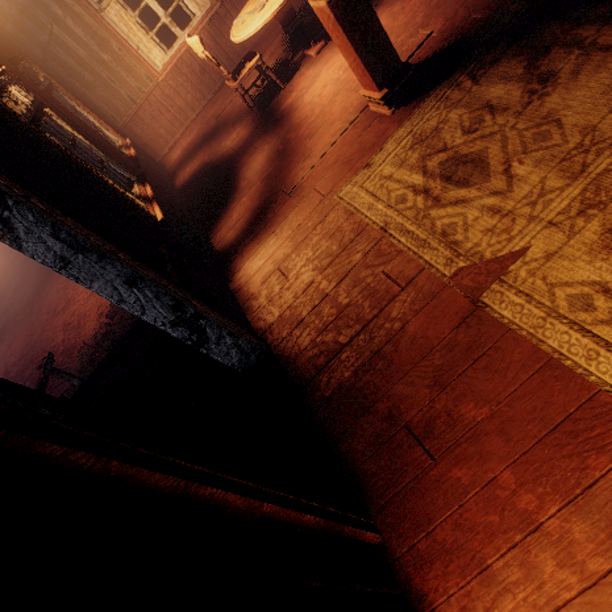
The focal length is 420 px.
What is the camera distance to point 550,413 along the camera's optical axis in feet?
6.45

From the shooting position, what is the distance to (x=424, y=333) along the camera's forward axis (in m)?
2.58

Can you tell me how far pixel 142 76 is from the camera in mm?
7280

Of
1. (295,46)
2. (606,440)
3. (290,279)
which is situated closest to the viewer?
(606,440)

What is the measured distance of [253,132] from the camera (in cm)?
579

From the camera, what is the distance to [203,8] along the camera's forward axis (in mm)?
7130

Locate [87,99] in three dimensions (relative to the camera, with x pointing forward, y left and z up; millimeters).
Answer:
(7095, 3703, 3471)

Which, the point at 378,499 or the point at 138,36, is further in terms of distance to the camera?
the point at 138,36

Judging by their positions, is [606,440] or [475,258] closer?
[606,440]

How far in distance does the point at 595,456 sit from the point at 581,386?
310 mm

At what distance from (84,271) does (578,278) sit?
2.69 metres

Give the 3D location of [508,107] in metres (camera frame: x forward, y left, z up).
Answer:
(3.05, -1.38, 1.36)

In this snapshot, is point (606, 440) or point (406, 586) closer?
point (606, 440)

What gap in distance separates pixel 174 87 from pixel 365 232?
5980 mm

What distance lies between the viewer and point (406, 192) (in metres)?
3.27

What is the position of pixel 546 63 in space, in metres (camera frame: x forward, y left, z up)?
(3.03, -1.61, 1.63)

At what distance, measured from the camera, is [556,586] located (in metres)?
1.65

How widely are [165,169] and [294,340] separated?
18.4 ft

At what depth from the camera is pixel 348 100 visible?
15.0 ft

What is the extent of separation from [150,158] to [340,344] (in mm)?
6270

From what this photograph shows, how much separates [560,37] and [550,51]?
124mm

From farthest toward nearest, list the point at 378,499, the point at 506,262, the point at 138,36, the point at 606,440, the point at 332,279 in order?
the point at 138,36
the point at 332,279
the point at 506,262
the point at 378,499
the point at 606,440

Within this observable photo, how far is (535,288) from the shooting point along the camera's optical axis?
229cm
